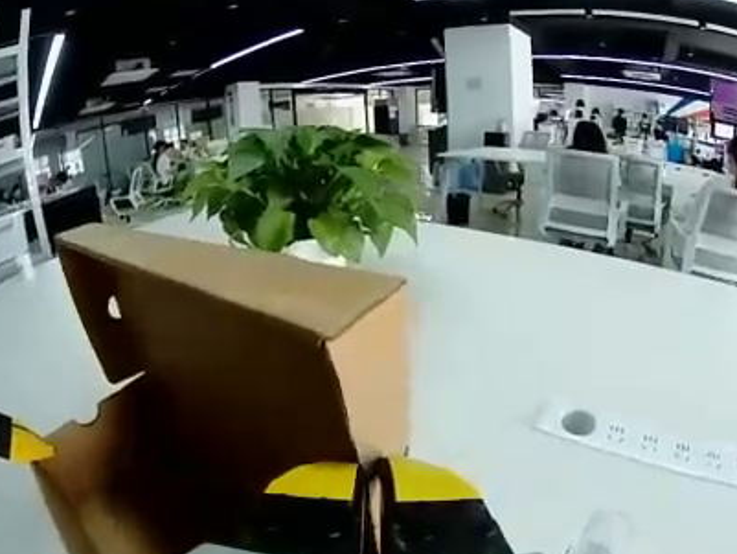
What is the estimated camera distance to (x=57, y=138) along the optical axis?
180.48 inches

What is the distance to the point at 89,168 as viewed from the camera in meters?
5.050

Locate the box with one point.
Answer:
(228, 354)

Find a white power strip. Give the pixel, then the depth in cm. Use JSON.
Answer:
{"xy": [660, 446], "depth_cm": 29.1}

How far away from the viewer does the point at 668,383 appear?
37.4 centimetres

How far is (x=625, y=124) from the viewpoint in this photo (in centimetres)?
479.0

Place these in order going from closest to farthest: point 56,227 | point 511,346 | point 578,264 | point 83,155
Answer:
point 511,346
point 578,264
point 56,227
point 83,155

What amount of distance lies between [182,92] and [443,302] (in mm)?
6921

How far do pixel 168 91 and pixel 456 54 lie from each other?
4830mm

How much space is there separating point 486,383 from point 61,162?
276.05 inches

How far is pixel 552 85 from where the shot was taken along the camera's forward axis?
5.537 m

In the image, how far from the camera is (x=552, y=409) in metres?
0.378

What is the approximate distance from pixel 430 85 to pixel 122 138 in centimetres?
513.5

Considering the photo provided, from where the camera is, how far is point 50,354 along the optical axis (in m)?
0.519

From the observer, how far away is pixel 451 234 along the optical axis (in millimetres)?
997

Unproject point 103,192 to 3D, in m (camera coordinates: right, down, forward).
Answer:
(-4.156, -1.327, 4.969)

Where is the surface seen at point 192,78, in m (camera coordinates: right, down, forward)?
(-3.067, -3.439, 5.597)

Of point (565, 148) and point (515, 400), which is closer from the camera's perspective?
point (515, 400)

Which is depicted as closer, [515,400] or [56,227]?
[515,400]
